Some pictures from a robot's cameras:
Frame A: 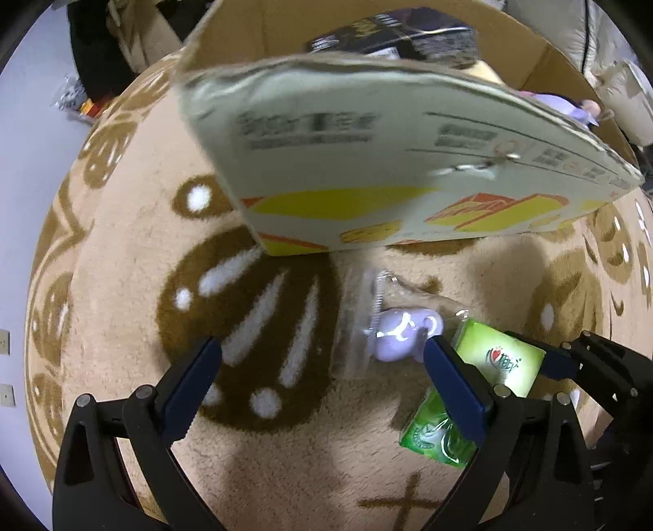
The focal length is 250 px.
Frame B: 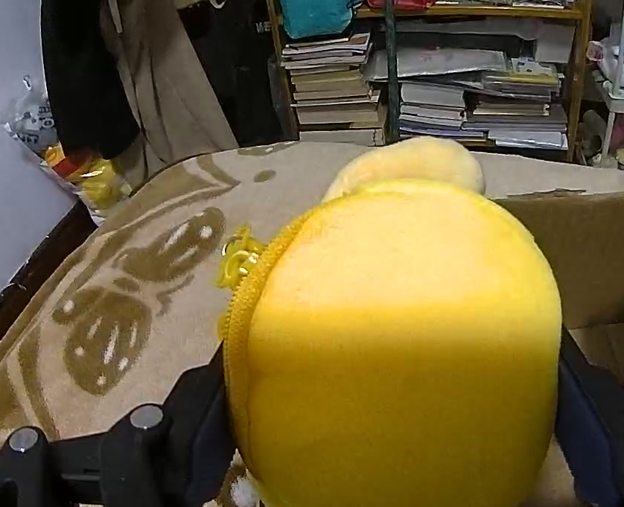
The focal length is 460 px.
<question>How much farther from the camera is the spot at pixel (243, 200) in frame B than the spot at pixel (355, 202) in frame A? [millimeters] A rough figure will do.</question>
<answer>345 millimetres</answer>
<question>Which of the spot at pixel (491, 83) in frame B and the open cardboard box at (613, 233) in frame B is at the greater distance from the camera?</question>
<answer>the spot at pixel (491, 83) in frame B</answer>
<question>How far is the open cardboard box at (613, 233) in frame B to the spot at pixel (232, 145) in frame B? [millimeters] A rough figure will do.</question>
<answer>961 millimetres</answer>
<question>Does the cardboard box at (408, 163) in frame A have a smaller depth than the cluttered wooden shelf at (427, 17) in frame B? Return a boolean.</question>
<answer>true</answer>
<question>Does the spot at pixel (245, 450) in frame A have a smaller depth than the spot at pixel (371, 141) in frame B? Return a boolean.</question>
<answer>true</answer>
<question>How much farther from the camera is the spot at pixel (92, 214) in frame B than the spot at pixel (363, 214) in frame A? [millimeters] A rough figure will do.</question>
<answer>1001 millimetres</answer>
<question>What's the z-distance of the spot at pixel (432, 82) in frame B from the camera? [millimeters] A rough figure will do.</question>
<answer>946 millimetres</answer>
